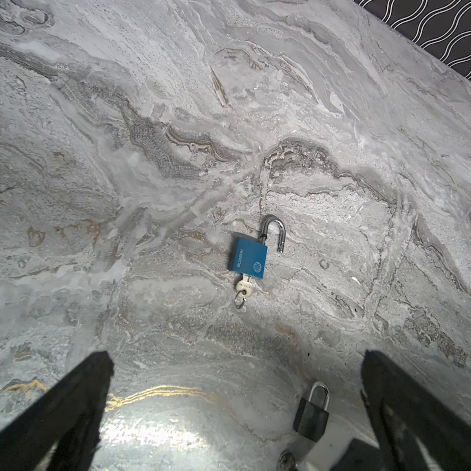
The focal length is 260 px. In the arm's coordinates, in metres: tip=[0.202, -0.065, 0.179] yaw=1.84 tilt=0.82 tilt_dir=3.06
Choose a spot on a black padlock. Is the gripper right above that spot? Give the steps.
Black padlock: at (311, 420)
Where the gripper would land: (172, 332)
Error right in the picture ≈ 0.141 m
Error up in the picture ≈ -0.082 m
Picture right, in the arm's axes = (cos(yaw), sin(yaw)) = (cos(1.84), sin(1.84)) = (-0.266, 0.964)
Picture up, in the arm's axes = (-sin(yaw), cos(yaw)) = (-0.964, -0.266)
Move = error right × picture right + error up × picture up = 0.141 × (-0.266, 0.964) + (-0.082) × (-0.964, -0.266) = (0.042, 0.158) m
Goal = tip + move = (0.202, -0.065) + (0.042, 0.158) = (0.244, 0.093) m
Length of the move = √(0.042² + 0.158²) = 0.163 m
Lined up (within 0.02 m)? 0.163 ≥ 0.02, so no
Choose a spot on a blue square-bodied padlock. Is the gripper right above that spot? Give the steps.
Blue square-bodied padlock: at (250, 252)
Where the gripper would land: (172, 332)
Error right in the picture ≈ 0.075 m
Error up in the picture ≈ 0.073 m
Picture right, in the arm's axes = (cos(yaw), sin(yaw)) = (cos(1.84), sin(1.84)) = (-0.266, 0.964)
Picture up, in the arm's axes = (-sin(yaw), cos(yaw)) = (-0.964, -0.266)
Move = error right × picture right + error up × picture up = 0.075 × (-0.266, 0.964) + 0.073 × (-0.964, -0.266) = (-0.090, 0.053) m
Goal = tip + move = (0.202, -0.065) + (-0.090, 0.053) = (0.112, -0.012) m
Length of the move = √((-0.090)² + 0.053²) = 0.104 m
Lined up (within 0.02 m)? 0.104 ≥ 0.02, so no
